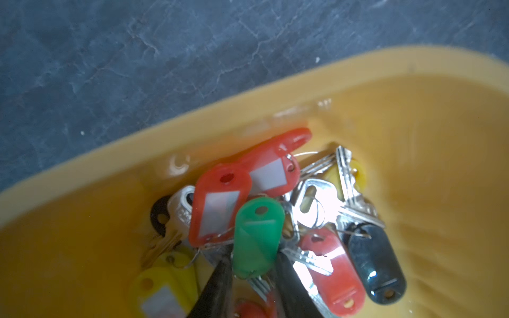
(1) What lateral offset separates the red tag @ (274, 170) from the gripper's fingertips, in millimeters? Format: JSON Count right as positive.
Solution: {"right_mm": 10}
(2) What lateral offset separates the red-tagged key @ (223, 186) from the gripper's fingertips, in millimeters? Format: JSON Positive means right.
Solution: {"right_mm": -13}
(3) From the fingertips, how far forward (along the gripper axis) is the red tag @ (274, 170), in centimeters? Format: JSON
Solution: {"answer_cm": 1.1}
